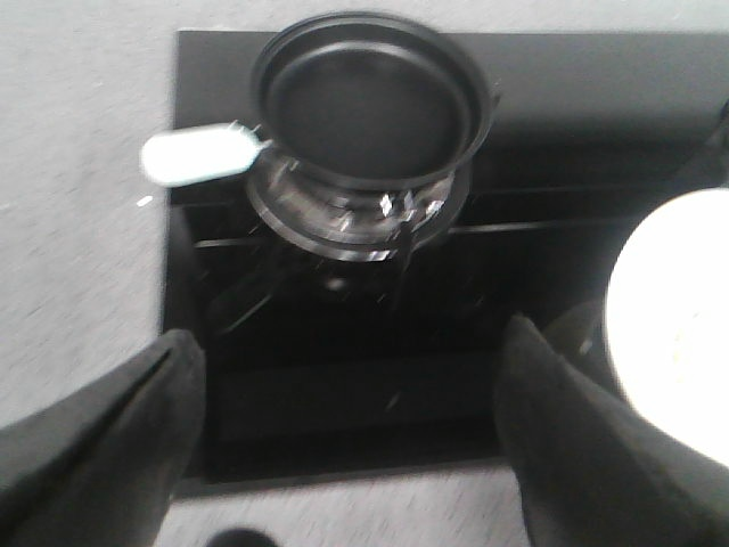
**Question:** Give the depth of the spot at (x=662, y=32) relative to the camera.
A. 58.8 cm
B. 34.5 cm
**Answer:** A

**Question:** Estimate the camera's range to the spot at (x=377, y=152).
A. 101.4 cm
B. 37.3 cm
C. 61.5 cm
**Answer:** B

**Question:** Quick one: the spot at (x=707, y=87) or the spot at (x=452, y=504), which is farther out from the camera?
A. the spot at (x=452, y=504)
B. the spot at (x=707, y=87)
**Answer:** B

